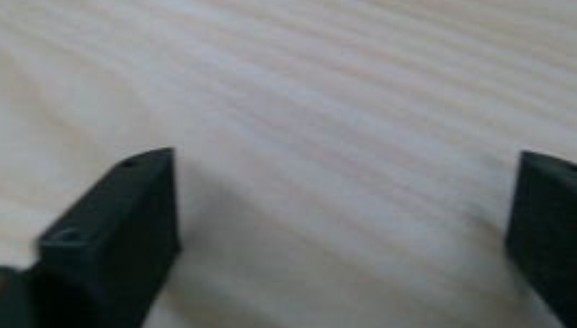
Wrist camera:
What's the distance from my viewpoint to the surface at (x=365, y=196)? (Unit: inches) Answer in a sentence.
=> The surface at (x=365, y=196) lies at roughly 4.3 inches from the camera.
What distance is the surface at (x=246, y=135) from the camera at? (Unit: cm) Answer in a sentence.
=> The surface at (x=246, y=135) lies at roughly 11.6 centimeters from the camera.
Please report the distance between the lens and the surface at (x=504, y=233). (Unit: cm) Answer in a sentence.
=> The camera is separated from the surface at (x=504, y=233) by 10.5 centimeters.
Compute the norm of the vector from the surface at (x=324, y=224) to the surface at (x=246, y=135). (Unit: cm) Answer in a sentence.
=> The real-world distance between the surface at (x=324, y=224) and the surface at (x=246, y=135) is approximately 2.9 centimeters.
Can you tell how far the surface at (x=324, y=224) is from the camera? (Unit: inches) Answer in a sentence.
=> The estimated depth of the surface at (x=324, y=224) from the camera is 4.2 inches.
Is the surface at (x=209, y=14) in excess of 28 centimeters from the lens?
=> no
